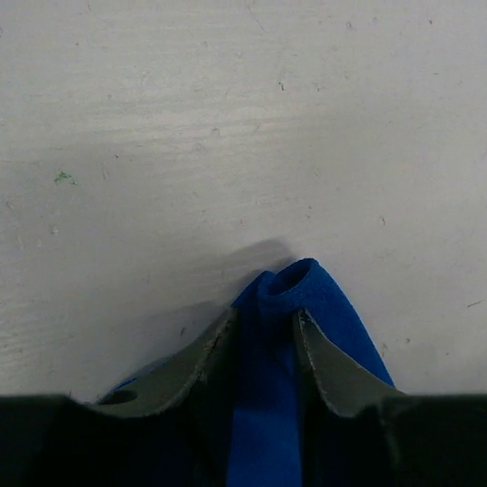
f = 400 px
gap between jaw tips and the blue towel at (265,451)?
That's about 7.0 cm.
